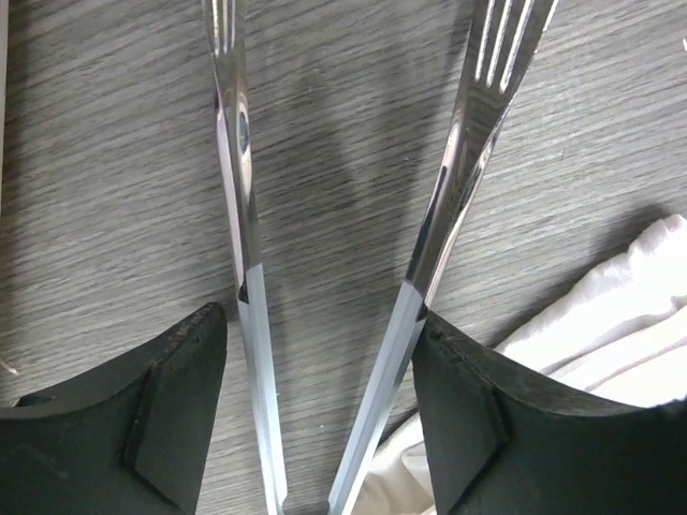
point [308, 104] depth value (inches) ... 4.8
point [227, 426] depth estimate (inches) ... 6.7
point [188, 390] distance from point [386, 322] (inches) ... 2.7
depth margin point [371, 443] over point [235, 209] (inches) ... 0.9
line length point [371, 443] to point [308, 104] (inches) ... 4.3
